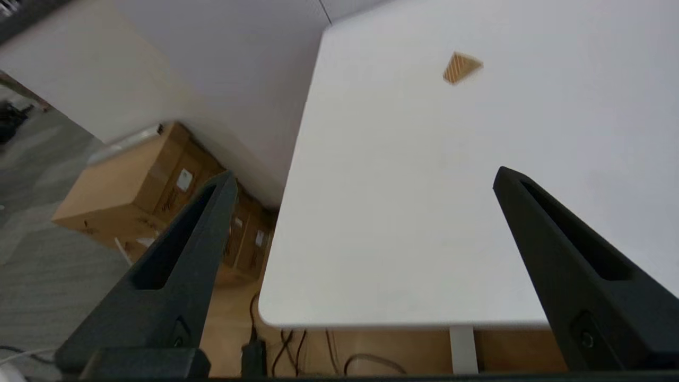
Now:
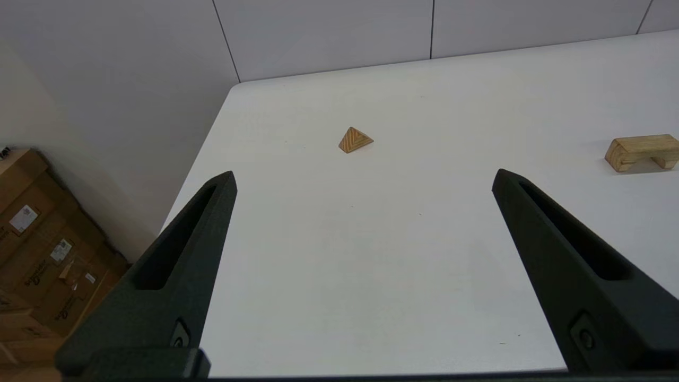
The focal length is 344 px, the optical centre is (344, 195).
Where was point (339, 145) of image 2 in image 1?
[444, 76]
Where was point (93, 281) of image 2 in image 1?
[241, 224]
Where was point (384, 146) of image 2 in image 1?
[495, 71]
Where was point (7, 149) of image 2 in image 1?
[161, 126]
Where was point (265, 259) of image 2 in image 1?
[379, 208]
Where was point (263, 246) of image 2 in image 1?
[376, 195]
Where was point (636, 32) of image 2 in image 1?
out of view
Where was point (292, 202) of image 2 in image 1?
[399, 148]
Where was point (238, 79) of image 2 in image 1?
[329, 19]
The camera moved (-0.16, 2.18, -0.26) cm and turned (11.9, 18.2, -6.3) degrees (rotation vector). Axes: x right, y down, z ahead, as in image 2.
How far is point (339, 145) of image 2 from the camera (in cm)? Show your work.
In image 1: (444, 76)
Lens distortion: small
Corrected for the turn = (444, 76) rotated by (-11.9, -18.2, 6.3) degrees = (338, 160)
Shift in y = 160 - 145 = 15 px
Pixels from centre = 160 - 195 = -35 px
Depth = (focal length · move down - pixels from centre · move ahead) / shift = (344 · 2.18 - (-35) · (-0.26)) / 15 = (749.92 - 9.1) / 15 = 740.82 / 15 = 49.4 cm
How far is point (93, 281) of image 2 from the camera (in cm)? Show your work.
In image 1: (241, 224)
Lens distortion: small
Corrected for the turn = (241, 224) rotated by (-11.9, -18.2, 6.3) degrees = (89, 289)
Shift in y = 289 - 281 = 8 px, too small to triangulate
Depth by eye ≈ 106.6 cm
